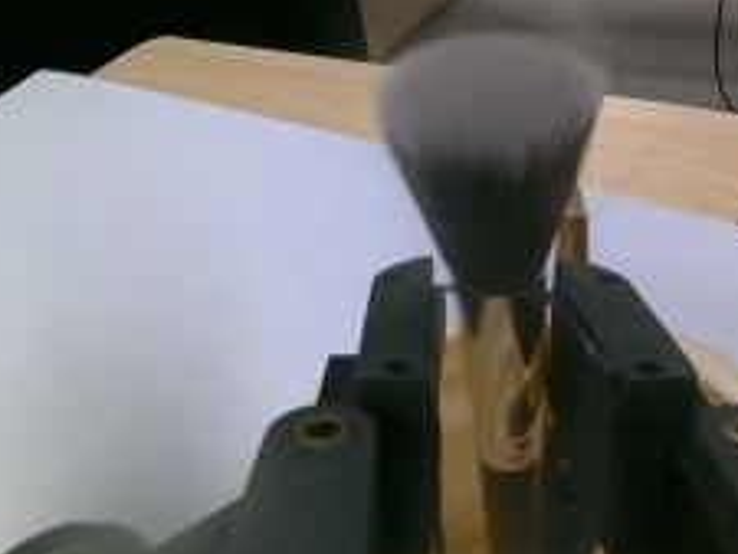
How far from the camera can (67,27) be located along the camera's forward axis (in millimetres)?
1108

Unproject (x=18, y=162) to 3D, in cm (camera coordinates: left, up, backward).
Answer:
(21.6, 7.1, -46.1)

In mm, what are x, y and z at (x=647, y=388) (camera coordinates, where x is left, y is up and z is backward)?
(-28, -11, -70)

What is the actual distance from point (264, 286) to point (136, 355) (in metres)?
0.058

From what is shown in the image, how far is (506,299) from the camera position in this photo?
8.5cm

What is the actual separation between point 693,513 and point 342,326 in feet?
0.704

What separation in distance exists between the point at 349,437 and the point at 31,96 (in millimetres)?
553

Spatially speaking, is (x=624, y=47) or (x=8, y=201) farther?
(x=624, y=47)

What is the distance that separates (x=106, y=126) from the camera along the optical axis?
0.467 meters

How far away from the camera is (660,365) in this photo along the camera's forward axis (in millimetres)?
72

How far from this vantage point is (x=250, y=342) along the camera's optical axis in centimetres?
28.5

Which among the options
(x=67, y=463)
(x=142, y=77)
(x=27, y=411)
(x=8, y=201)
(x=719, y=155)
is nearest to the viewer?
(x=67, y=463)

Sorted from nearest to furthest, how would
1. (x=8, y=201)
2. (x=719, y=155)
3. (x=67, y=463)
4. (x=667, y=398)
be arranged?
(x=667, y=398)
(x=67, y=463)
(x=719, y=155)
(x=8, y=201)

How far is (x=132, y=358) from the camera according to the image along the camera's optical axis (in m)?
0.297

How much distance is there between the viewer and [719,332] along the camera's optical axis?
0.226m

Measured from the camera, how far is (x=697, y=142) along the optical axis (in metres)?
0.328

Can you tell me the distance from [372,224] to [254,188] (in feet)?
0.261

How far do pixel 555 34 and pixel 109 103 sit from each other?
1.321 m

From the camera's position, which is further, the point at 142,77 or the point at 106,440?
the point at 142,77

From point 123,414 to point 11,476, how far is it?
4.3 cm

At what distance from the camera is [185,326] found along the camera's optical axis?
0.303 meters

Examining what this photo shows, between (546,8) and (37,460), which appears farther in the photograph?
(546,8)

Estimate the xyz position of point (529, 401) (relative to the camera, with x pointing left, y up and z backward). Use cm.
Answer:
(-2.2, -1.7, -9.6)
